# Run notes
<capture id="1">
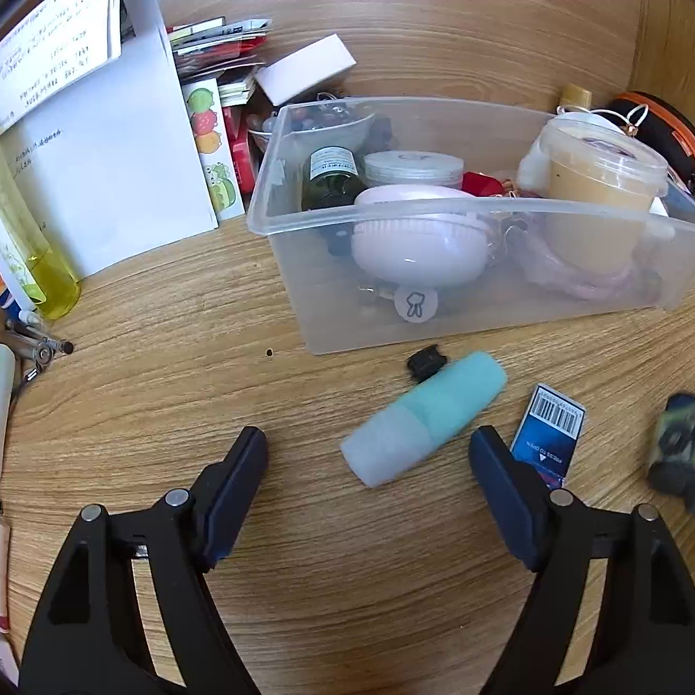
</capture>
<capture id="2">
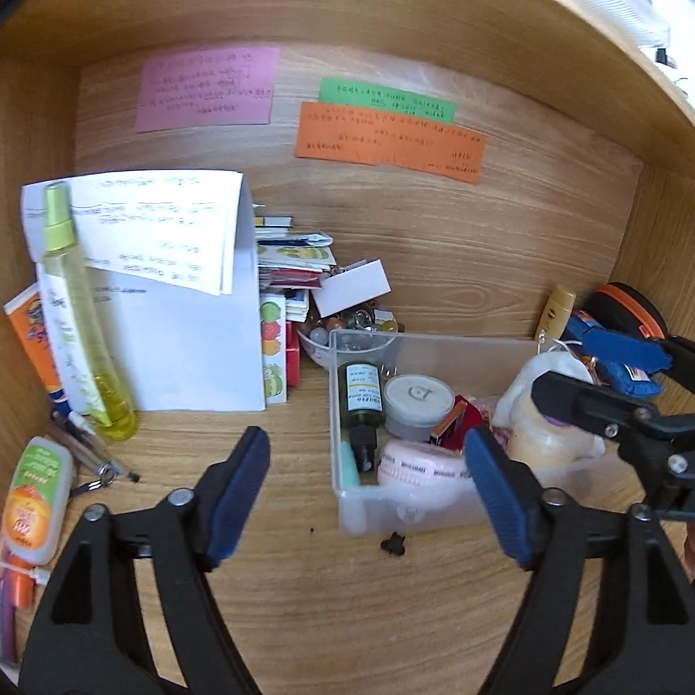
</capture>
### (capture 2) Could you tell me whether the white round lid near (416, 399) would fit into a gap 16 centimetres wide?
Yes

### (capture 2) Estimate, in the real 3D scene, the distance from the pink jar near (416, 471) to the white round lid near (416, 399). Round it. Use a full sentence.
The segment joining the pink jar near (416, 471) and the white round lid near (416, 399) has a length of 10 centimetres.

